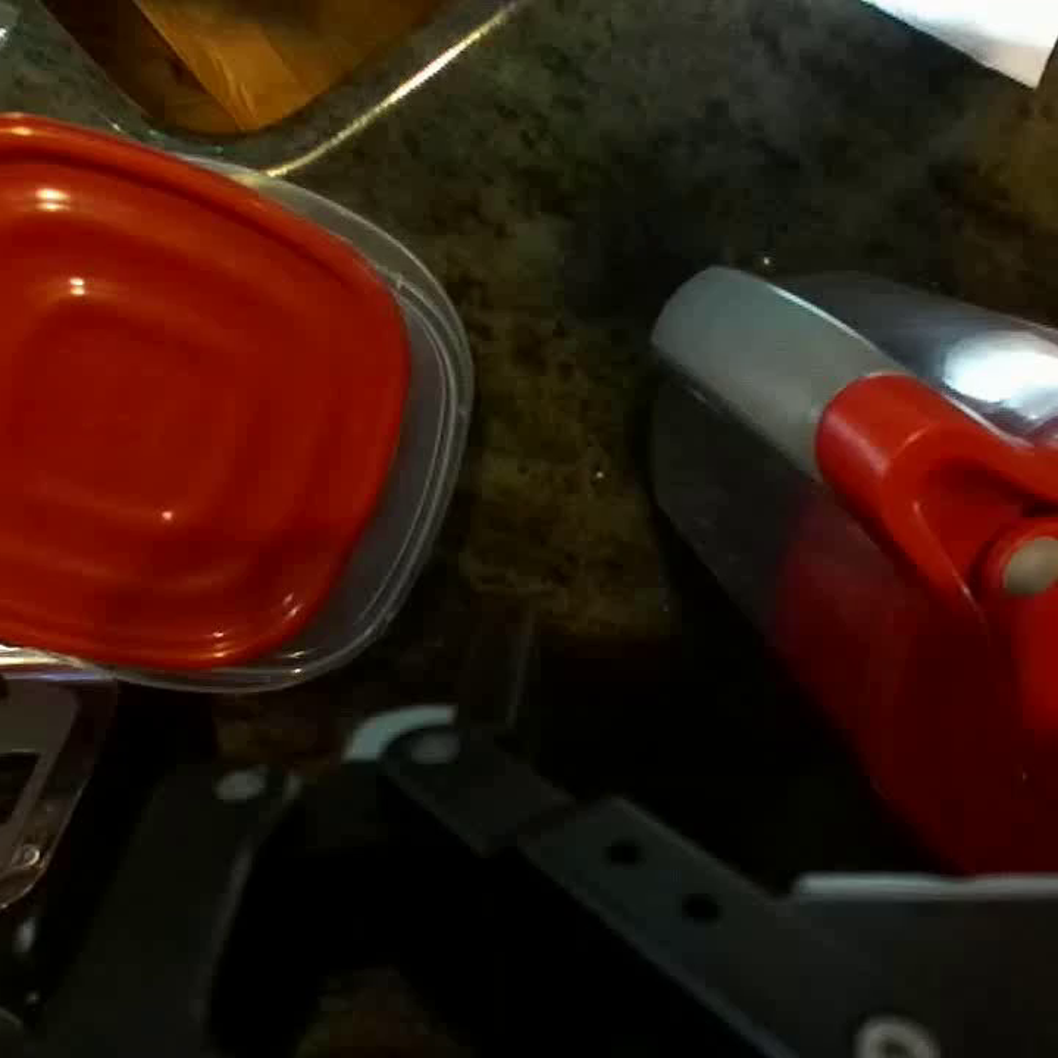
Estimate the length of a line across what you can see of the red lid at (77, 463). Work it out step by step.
Physical size ~ 15.3 cm
Edge pixels: (16, 641), (183, 164)
Size in pixels = sqrt((183 - 16)**2 + (641 - 164)**2) = 505 px
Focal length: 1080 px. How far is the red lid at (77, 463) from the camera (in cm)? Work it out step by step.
Depth = focal length * physical size / size in pixels = 1080 * 15.3 / 505 = 32.7 cm
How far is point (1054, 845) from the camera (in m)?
0.264
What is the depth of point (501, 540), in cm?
47.6
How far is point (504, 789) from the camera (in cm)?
10.8
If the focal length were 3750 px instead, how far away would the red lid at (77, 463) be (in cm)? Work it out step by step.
Depth = focal length * physical size / size in pixels = 3750 * 15.3 / 505 = 113.6 cm
